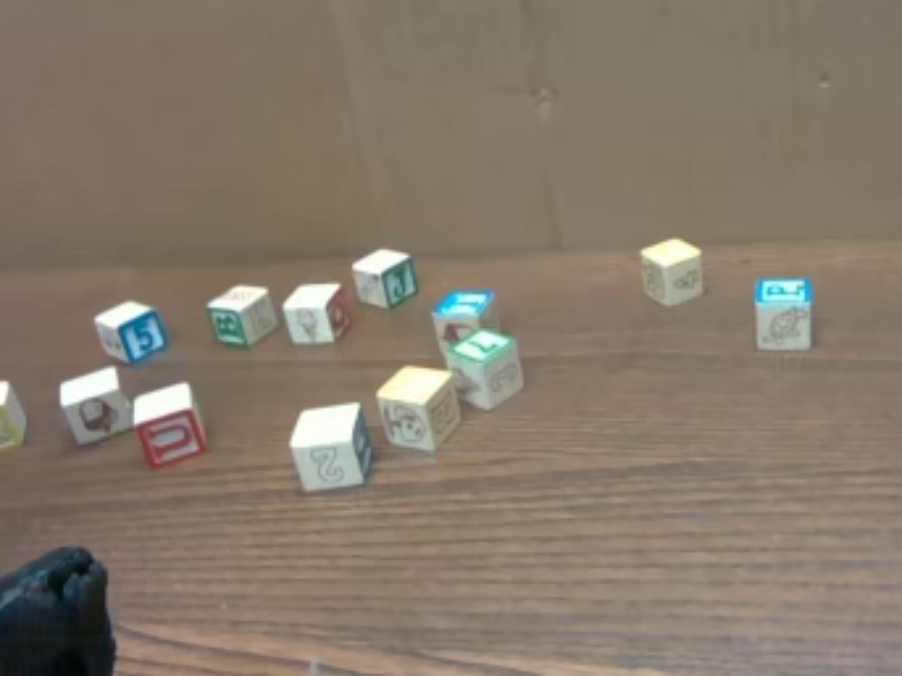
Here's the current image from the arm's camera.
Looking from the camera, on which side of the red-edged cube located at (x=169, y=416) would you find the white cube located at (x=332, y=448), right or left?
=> Right
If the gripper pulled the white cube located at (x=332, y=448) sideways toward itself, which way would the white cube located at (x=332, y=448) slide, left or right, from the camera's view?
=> Right
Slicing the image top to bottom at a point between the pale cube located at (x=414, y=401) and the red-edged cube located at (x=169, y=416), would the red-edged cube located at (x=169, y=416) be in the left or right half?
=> Left
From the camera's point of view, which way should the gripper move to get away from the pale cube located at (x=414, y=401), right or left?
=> Right
